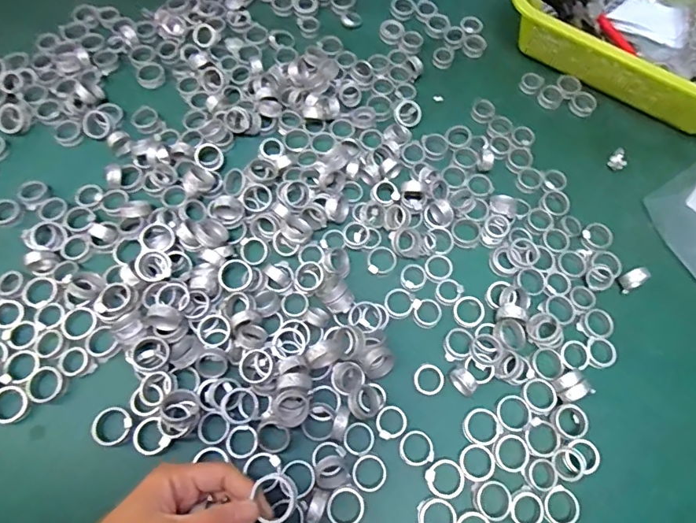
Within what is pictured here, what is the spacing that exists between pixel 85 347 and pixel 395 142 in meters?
0.328

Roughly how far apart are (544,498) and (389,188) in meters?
0.289

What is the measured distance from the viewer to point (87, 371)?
1.302 ft

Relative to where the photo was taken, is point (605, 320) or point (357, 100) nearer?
point (605, 320)

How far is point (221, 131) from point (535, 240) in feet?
1.044

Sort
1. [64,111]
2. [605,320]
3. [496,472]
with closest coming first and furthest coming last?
[496,472] → [605,320] → [64,111]

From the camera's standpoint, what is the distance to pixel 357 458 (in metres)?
0.364

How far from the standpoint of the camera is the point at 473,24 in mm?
544

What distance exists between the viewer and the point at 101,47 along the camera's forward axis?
20.38 inches

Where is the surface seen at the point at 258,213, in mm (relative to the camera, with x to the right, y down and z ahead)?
(-82, -44, 447)

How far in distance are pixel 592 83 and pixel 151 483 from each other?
547 mm

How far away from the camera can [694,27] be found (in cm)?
47.1

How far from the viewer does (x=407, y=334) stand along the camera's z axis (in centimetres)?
40.7

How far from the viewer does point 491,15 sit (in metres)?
0.554

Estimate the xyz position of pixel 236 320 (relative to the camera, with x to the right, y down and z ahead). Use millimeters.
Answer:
(-88, 47, 387)

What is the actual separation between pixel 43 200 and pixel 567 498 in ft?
1.677

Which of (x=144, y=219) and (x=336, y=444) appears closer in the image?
(x=336, y=444)

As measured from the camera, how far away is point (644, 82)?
48.0cm

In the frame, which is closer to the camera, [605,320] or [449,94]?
[605,320]

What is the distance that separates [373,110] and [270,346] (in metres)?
0.261

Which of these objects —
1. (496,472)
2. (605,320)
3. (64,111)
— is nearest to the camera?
(496,472)

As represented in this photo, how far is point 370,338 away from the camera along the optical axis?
39.5 cm

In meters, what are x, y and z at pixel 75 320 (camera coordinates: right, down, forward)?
(-0.226, 0.049, 0.414)
